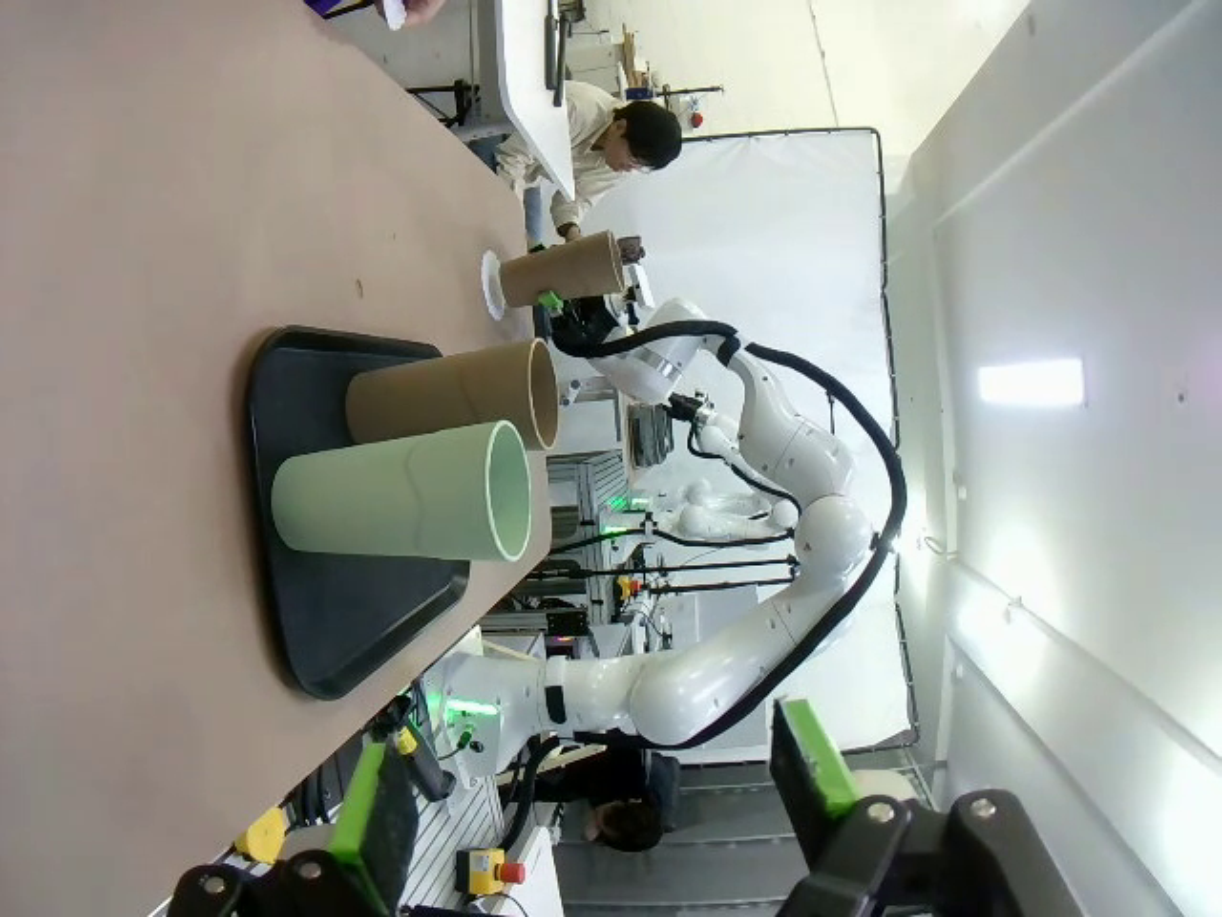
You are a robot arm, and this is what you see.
[INFO] the mint green cup len: 17.7 cm
[INFO] estimated width of the mint green cup: 7.1 cm
[INFO] nearest to cam (the tray|the mint green cup): the mint green cup
